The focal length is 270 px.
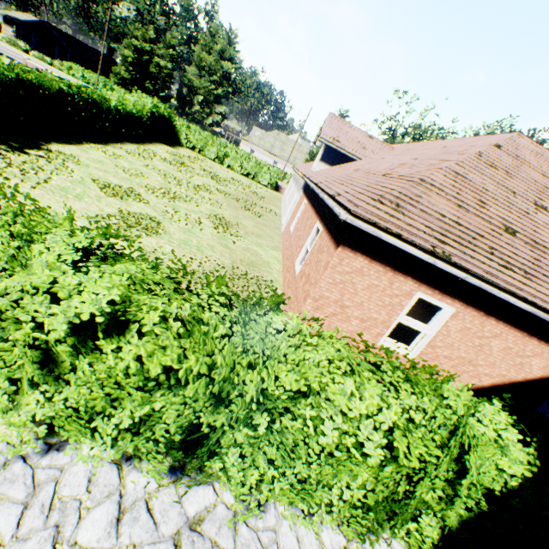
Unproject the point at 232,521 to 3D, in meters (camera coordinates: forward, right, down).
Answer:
(3.02, -0.47, 2.72)

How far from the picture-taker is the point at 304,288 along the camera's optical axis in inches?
271

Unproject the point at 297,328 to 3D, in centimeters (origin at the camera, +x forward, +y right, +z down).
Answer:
(295, 24, 58)

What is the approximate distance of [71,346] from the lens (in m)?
2.64

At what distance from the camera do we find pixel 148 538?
2.76 m

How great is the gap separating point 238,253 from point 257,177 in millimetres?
23499

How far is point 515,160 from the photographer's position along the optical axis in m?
8.36

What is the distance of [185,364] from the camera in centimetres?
211

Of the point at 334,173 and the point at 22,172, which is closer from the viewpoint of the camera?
the point at 22,172

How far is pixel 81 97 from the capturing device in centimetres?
1448

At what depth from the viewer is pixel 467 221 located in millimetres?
6266

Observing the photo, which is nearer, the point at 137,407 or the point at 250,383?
the point at 250,383

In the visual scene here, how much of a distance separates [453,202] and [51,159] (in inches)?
525

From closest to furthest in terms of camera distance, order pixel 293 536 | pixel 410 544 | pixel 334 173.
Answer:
pixel 293 536 < pixel 410 544 < pixel 334 173

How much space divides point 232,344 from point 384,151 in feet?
55.4

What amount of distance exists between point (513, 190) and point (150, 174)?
50.0 feet

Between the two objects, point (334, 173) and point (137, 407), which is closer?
point (137, 407)

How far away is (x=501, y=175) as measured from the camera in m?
7.70

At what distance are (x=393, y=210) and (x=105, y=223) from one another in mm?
7566

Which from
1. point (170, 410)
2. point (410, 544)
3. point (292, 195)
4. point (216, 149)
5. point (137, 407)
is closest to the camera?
point (137, 407)

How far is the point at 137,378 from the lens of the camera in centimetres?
247

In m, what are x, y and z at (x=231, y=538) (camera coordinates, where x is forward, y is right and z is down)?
(3.05, -0.48, 2.93)

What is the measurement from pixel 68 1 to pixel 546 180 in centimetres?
9148
